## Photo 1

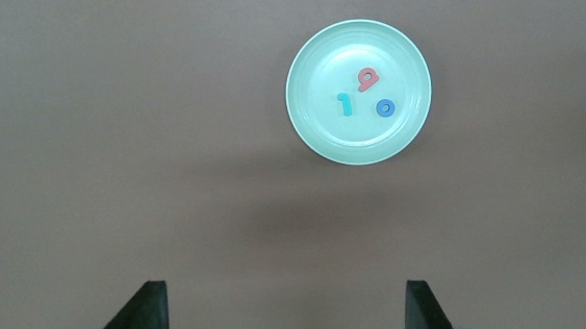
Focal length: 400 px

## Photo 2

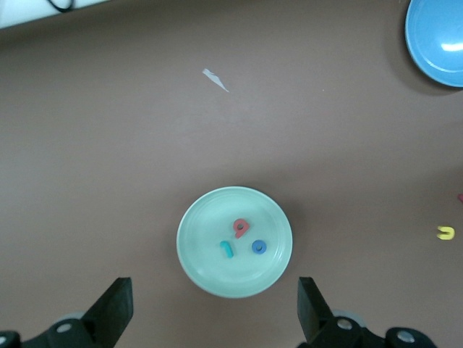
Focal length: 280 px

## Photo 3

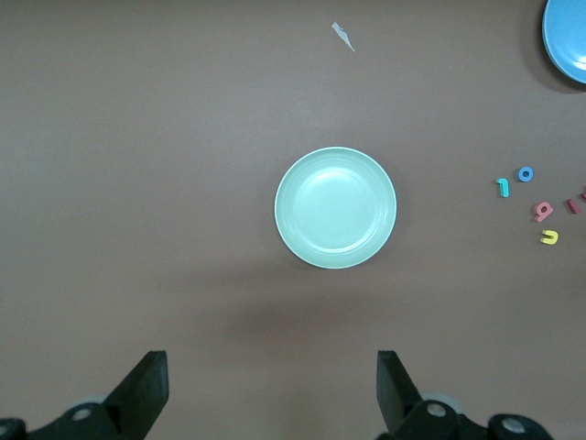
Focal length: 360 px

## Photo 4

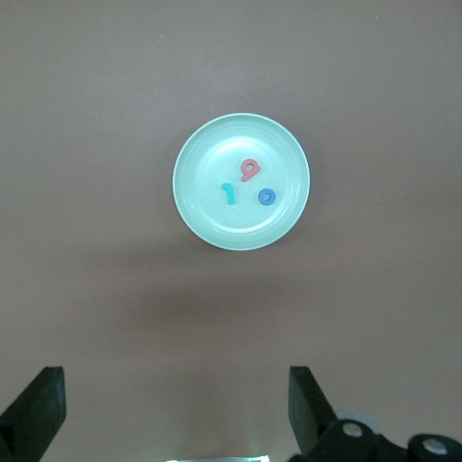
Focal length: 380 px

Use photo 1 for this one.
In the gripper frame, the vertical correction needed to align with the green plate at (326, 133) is 3.1 cm up.
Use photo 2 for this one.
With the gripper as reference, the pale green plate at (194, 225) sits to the left.
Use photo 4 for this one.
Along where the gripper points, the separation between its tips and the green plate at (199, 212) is 41.0 cm.
